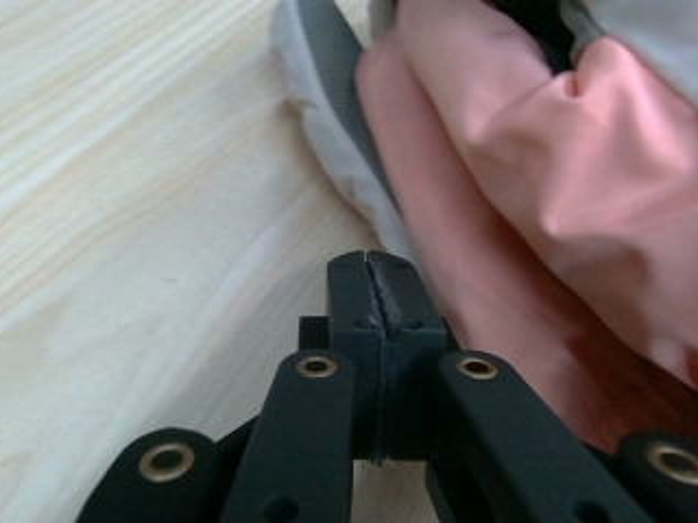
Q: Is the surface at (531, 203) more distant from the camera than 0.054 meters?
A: yes
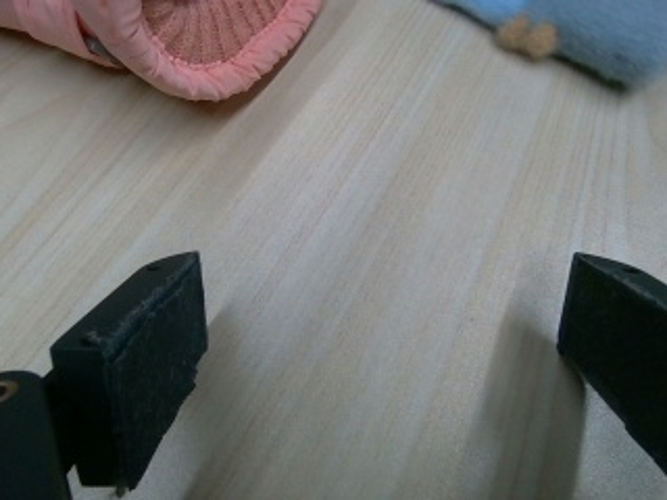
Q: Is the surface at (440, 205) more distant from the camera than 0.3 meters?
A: no
